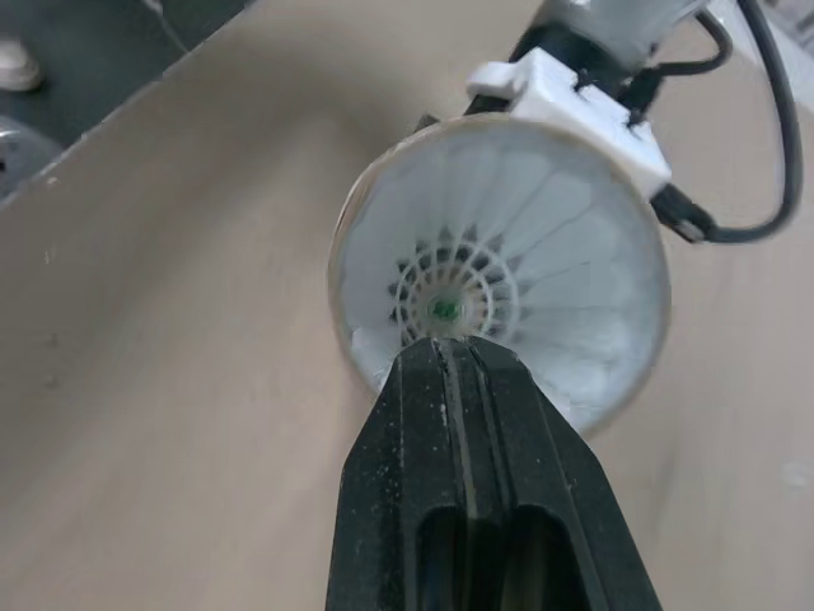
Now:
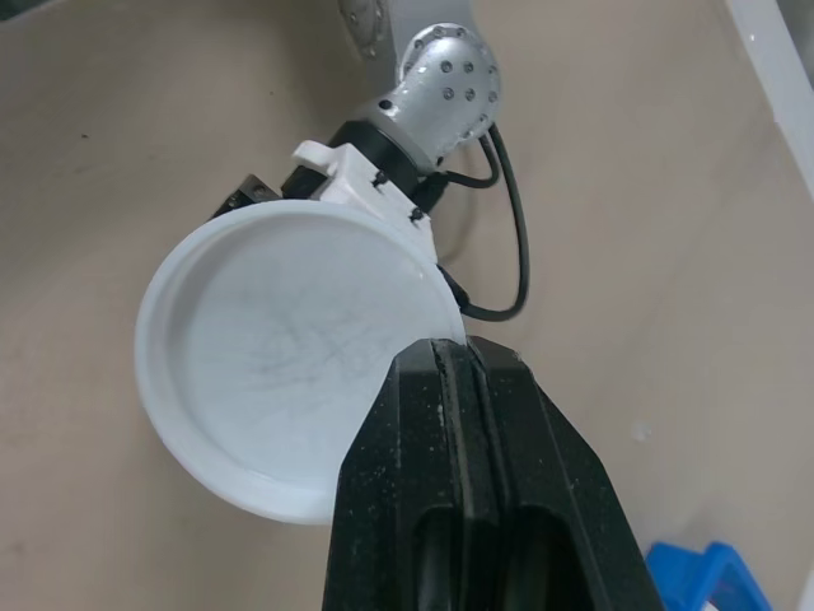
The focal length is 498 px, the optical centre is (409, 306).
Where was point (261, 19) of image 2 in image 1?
[214, 144]
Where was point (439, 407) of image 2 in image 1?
on the gripper
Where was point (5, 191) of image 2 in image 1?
out of view
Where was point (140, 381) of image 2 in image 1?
moved
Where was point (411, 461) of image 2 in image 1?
on the gripper
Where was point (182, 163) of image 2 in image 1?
[160, 325]
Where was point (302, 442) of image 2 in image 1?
out of view
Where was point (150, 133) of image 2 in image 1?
[114, 302]
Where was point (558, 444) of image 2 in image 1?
on the gripper
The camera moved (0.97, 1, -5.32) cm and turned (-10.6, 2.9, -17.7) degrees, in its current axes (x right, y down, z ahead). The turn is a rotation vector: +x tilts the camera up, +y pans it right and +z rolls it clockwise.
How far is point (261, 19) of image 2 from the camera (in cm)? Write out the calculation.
In image 1: (214, 144)
Lens distortion: small
Without the rotation = (214, 144) rotated by (10.6, -2.9, 17.7) degrees = (245, -33)
Shift in y = -33 - 19 = -52 px
Pixels from centre = -33 - 306 = -339 px
Depth = (focal length * move down - pixels from centre * move ahead) / shift = (498 * 1 - (-339) * (-5.32)) / (-52) = (498 - 1803.48) / (-52) = -1305.48 / (-52) = 25.1 cm
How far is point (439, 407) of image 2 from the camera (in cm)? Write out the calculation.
In image 1: it moves with the camera, so can't triangulate
Depth by eye ~ 6.8 cm
